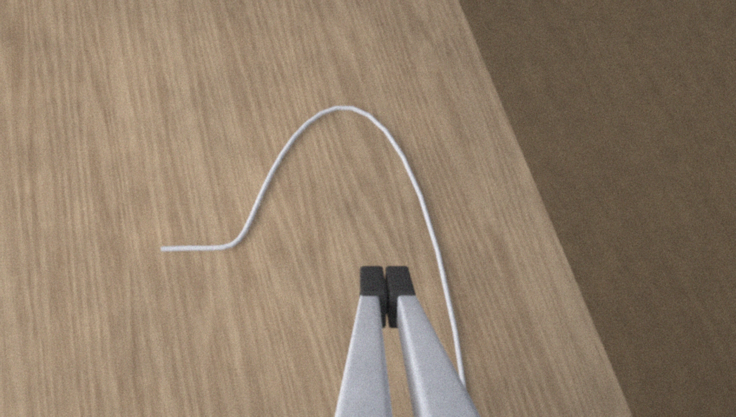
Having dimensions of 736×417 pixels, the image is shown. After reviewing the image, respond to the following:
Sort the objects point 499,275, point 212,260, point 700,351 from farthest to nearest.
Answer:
point 700,351
point 499,275
point 212,260

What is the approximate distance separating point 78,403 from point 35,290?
84 millimetres

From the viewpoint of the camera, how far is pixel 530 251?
37.2cm

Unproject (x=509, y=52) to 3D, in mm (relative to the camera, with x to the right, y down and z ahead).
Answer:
(428, -472, 1265)

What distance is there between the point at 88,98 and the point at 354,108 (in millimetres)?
218

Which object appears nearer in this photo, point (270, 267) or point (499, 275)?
point (270, 267)

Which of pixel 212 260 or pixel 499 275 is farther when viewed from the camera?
pixel 499 275

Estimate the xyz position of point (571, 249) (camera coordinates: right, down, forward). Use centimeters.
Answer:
(53.5, 10.8, 109.8)

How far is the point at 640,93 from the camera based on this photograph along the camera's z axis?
1316 mm

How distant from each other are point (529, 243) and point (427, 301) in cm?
11.1

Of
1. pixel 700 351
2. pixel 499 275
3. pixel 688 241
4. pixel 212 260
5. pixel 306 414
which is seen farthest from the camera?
pixel 688 241

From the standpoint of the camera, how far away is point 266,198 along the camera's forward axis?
341 mm

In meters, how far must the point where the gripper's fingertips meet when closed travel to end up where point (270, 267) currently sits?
0.21

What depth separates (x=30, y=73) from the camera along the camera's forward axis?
33.6cm

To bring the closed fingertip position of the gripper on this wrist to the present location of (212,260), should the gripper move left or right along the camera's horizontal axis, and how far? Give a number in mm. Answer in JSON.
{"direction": "left", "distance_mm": 124}

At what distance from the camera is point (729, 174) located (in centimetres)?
128.2

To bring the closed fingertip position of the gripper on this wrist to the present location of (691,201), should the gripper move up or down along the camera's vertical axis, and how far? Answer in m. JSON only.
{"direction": "up", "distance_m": 0.042}

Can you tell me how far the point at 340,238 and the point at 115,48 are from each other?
0.25 m

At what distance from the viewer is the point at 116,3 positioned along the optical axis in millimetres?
370

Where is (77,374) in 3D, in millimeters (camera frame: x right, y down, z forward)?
(-195, 111, 280)

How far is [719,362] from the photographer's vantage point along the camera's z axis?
107.8 cm

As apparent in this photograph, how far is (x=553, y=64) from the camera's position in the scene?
1284mm

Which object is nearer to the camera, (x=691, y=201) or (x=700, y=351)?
(x=700, y=351)

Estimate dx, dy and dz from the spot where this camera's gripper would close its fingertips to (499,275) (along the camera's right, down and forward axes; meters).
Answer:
(0.108, 0.035, 0.232)

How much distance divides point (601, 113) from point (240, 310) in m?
1.29

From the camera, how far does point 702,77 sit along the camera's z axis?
1391mm

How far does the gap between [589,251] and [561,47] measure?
65.4cm
